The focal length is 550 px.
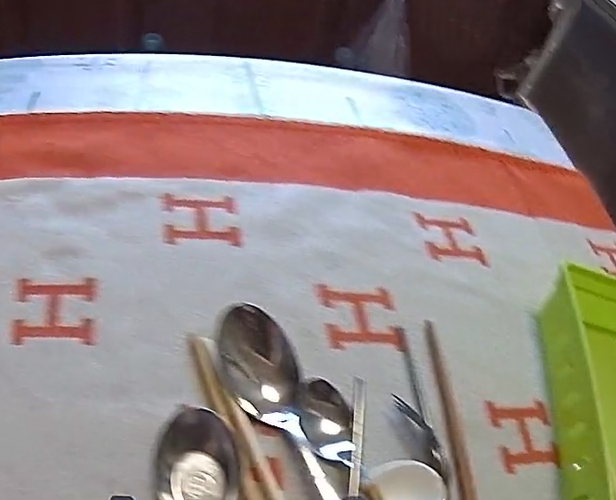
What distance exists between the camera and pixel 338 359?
0.298m

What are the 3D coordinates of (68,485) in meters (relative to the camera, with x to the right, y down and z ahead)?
(-0.110, 0.106, 0.217)

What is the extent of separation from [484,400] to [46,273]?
26.6 centimetres

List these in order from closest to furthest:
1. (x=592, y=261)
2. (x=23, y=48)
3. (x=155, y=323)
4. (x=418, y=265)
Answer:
(x=155, y=323) → (x=418, y=265) → (x=592, y=261) → (x=23, y=48)

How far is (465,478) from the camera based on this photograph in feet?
0.867

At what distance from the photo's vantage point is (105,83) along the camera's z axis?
0.431 meters

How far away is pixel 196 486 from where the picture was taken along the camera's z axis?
0.230 meters

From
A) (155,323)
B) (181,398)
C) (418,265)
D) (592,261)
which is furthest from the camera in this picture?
(592,261)

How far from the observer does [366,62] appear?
102.3cm

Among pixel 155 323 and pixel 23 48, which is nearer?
pixel 155 323

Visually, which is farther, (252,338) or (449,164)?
(449,164)

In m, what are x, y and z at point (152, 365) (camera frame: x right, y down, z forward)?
(-0.080, 0.058, 0.268)

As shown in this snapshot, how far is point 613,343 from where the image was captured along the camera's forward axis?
1.197ft

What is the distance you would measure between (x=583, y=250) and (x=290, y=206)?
0.841 ft

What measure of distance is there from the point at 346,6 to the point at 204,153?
0.718 m

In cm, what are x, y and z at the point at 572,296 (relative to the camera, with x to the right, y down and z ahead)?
(16.6, 2.2, 31.6)

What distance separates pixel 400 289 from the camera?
13.50 inches

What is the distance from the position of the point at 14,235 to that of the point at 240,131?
185 mm

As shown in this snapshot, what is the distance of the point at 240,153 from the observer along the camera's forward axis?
394mm

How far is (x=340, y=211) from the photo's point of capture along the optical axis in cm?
37.6

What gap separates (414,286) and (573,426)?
13.4cm

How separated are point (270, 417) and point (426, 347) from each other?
11.0 centimetres

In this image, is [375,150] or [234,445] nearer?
[234,445]
